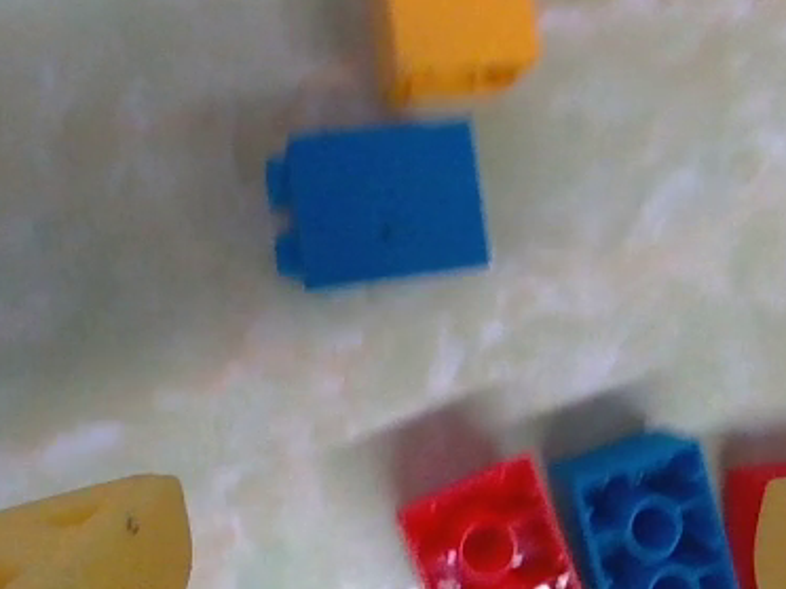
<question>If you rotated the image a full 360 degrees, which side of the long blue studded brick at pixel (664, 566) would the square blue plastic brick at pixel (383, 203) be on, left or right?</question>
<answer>left</answer>
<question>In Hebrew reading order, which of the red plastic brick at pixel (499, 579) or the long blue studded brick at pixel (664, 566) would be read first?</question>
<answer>the long blue studded brick</answer>
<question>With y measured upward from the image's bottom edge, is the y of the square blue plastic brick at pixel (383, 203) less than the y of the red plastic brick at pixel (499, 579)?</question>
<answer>no</answer>
